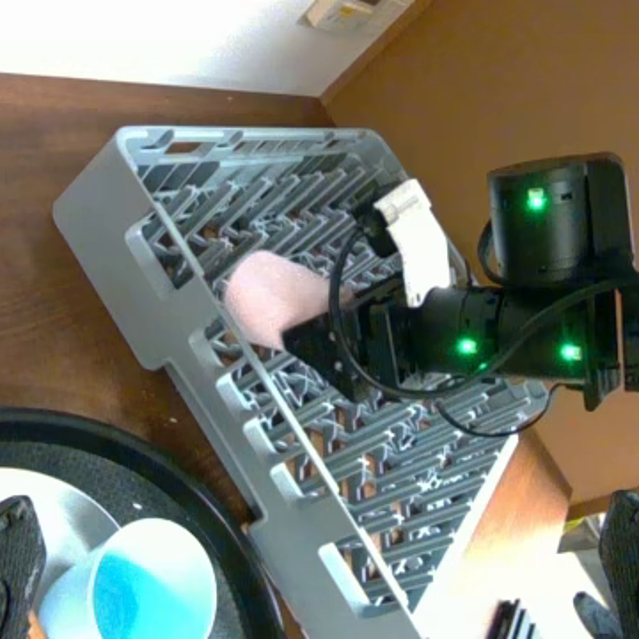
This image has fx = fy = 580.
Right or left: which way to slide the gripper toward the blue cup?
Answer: left
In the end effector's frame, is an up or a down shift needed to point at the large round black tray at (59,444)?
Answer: down
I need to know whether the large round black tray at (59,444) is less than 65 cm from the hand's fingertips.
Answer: Yes.
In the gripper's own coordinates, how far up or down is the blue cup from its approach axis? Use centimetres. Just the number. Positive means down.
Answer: +23.5
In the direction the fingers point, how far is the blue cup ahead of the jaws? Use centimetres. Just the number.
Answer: 17.3
